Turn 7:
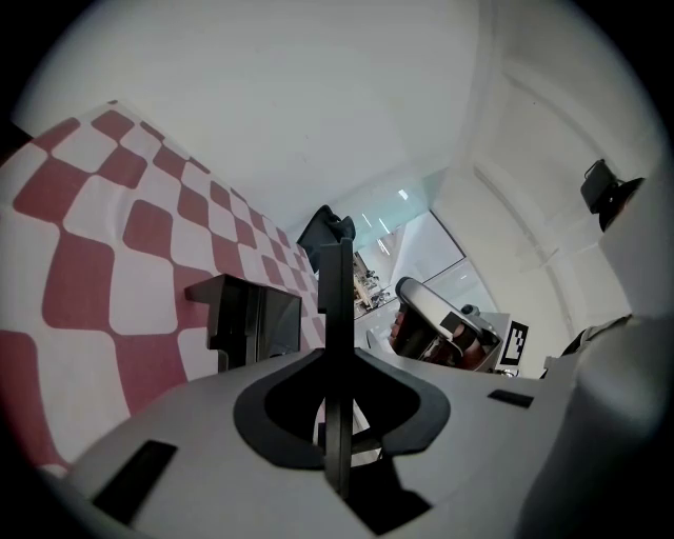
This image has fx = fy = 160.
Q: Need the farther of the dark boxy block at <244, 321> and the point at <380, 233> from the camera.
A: point at <380, 233>
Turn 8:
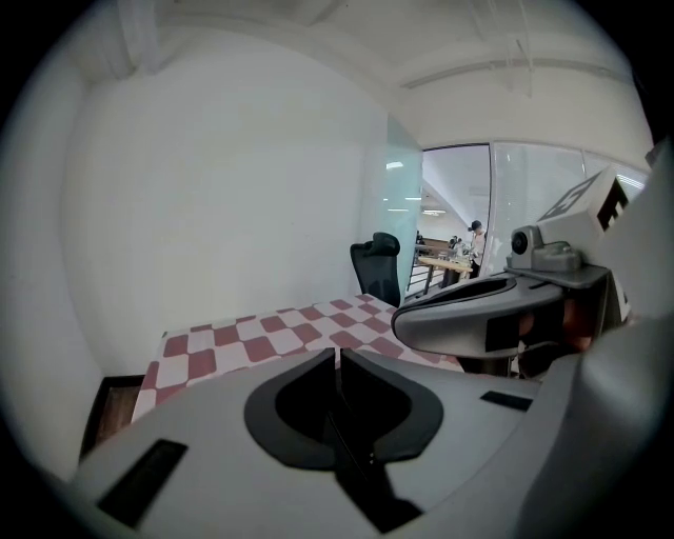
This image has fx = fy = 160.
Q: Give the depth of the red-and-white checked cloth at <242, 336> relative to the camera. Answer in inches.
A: 14.5
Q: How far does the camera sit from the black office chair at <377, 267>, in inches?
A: 41.5
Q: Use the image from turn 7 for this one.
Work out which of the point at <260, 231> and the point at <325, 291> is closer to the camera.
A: point at <325, 291>
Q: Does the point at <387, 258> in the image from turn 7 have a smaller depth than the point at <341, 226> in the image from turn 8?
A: no
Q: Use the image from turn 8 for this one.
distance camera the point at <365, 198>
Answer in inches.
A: 49.2
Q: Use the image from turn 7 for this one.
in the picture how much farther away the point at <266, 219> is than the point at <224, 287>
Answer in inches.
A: 14.6
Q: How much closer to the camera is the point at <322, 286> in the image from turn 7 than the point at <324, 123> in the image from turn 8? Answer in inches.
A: 29.7
